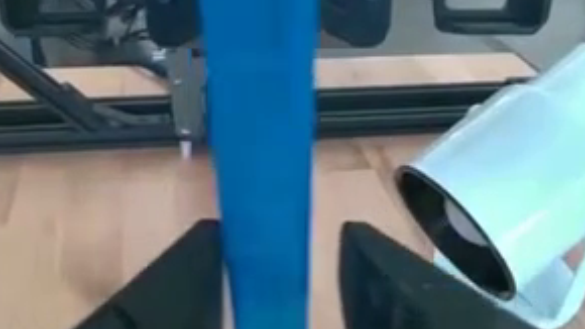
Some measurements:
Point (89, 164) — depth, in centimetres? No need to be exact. I'd estimate 60 centimetres.
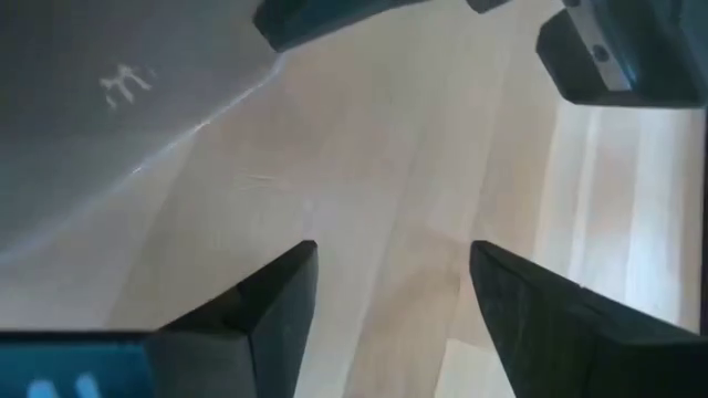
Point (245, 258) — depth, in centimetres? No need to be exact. I'd estimate 14 centimetres.
